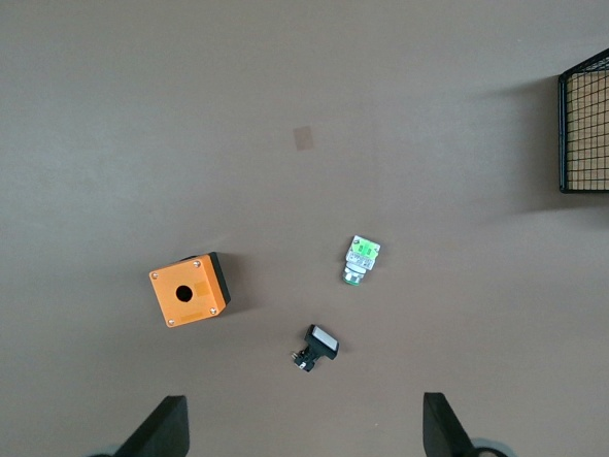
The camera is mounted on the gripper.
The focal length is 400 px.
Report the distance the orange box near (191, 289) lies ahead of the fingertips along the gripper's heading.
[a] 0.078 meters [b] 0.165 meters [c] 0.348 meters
c
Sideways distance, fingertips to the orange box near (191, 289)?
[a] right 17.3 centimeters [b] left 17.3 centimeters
b
